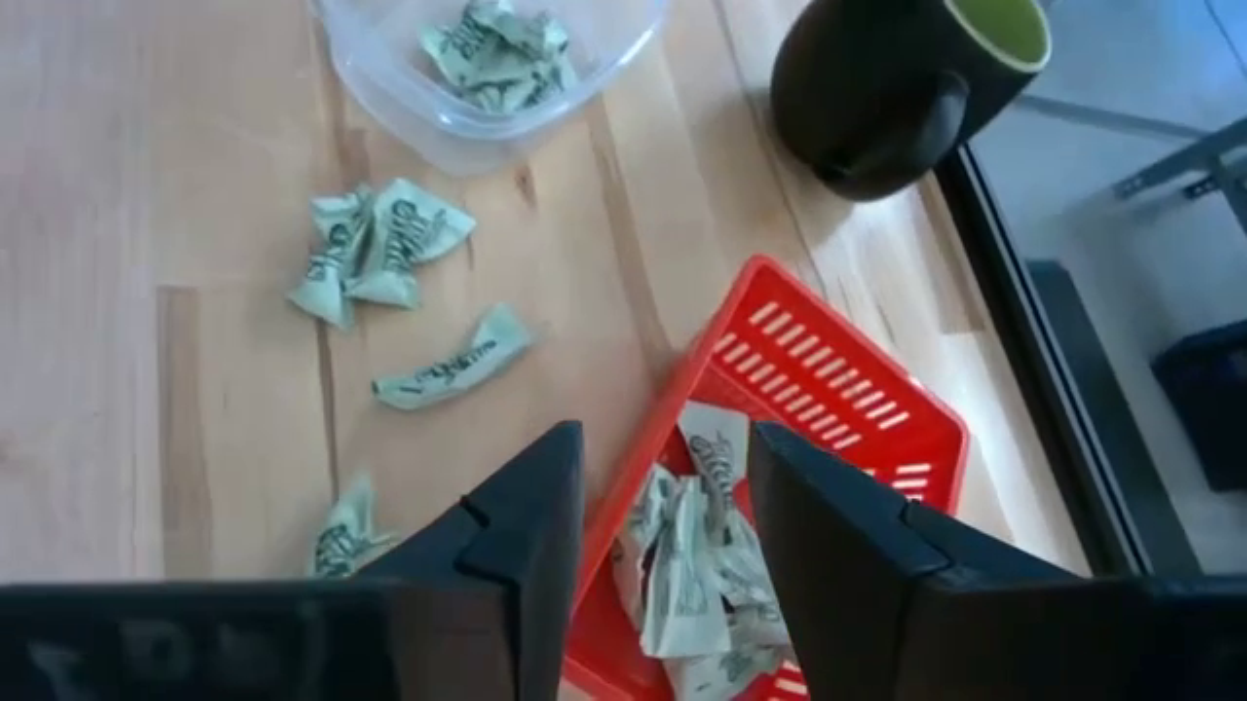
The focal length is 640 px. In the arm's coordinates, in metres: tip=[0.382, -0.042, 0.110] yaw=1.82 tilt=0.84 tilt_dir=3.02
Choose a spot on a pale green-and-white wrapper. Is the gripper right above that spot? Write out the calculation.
Pale green-and-white wrapper: at (414, 390)
Spot straight below the gripper: (513, 536)
Offset right in the picture ≈ -0.039 m
Offset up in the picture ≈ 0.043 m
Picture right, in the arm's axes = (cos(yaw), sin(yaw)) = (cos(1.82), sin(1.82)) = (-0.247, 0.969)
Picture up, in the arm's axes = (-sin(yaw), cos(yaw)) = (-0.969, -0.247)
Move = offset right * picture right + offset up * picture up = -0.039 * (-0.247, 0.969) + 0.043 * (-0.969, -0.247) = (-0.032, -0.048) m
Goal = tip + move = (0.382, -0.042) + (-0.032, -0.048) = (0.350, -0.090) m
Length of the move = sqrt((-0.032)^2 + (-0.048)^2) = 0.058 m
Lined up (within 0.02 m)? 0.058 >= 0.02, so no
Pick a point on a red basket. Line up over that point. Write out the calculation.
Red basket: at (782, 363)
Spot straight below the gripper: (513, 536)
Offset right in the picture ≈ 0.099 m
Offset up in the picture ≈ 0.070 m
Picture right, in the arm's axes = (cos(yaw), sin(yaw)) = (cos(1.82), sin(1.82)) = (-0.247, 0.969)
Picture up, in the arm's axes = (-sin(yaw), cos(yaw)) = (-0.969, -0.247)
Move = offset right * picture right + offset up * picture up = 0.099 * (-0.247, 0.969) + 0.070 * (-0.969, -0.247) = (-0.092, 0.079) m
Goal = tip + move = (0.382, -0.042) + (-0.092, 0.079) = (0.290, 0.037) m
Length of the move = sqrt((-0.092)^2 + 0.079^2) = 0.121 m
Lined up before moving (within 0.02 m)? 0.121 >= 0.02, so no
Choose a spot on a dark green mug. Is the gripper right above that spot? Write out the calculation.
Dark green mug: at (899, 74)
Spot straight below the gripper: (513, 536)
Offset right in the picture ≈ 0.137 m
Offset up in the picture ≈ 0.190 m
Picture right, in the arm's axes = (cos(yaw), sin(yaw)) = (cos(1.82), sin(1.82)) = (-0.247, 0.969)
Picture up, in the arm's axes = (-sin(yaw), cos(yaw)) = (-0.969, -0.247)
Move = offset right * picture right + offset up * picture up = 0.137 * (-0.247, 0.969) + 0.190 * (-0.969, -0.247) = (-0.218, 0.086) m
Goal = tip + move = (0.382, -0.042) + (-0.218, 0.086) = (0.164, 0.044) m
Length of the move = sqrt((-0.218)^2 + 0.086^2) = 0.234 m
Lined up (within 0.02 m)? 0.234 >= 0.02, so no
